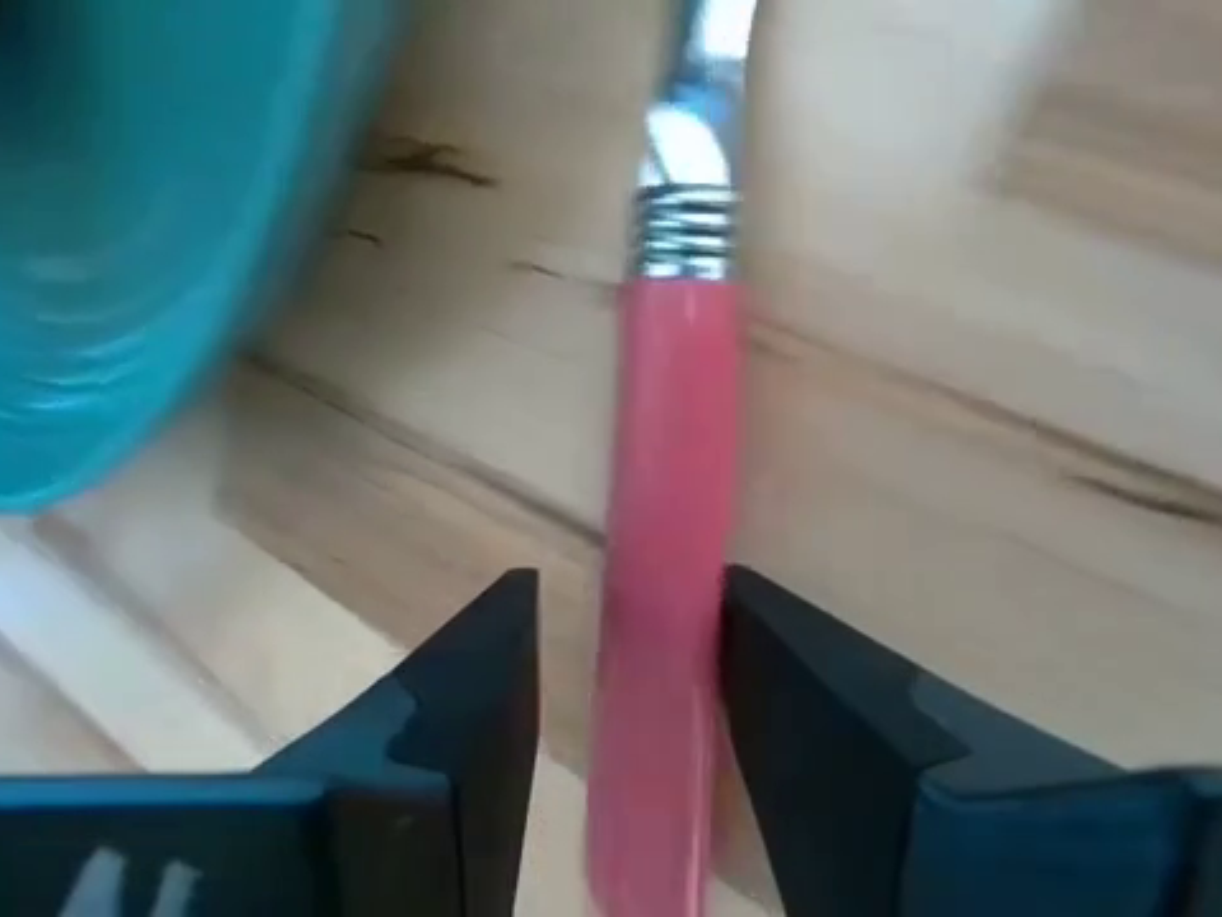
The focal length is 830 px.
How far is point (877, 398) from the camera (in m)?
0.087
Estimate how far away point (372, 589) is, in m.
0.131
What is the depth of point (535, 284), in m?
0.102
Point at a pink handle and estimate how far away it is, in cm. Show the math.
Pixel: (663, 510)
Endpoints: (603, 595), (718, 602)
Size in the image = sqrt((718 - 603)^2 + (602 - 595)^2) = 115 px
Real size ≈ 1.3 cm
Depth = focal length * real size / size in the image = 830 * 1.3 / 115 = 9.4 cm
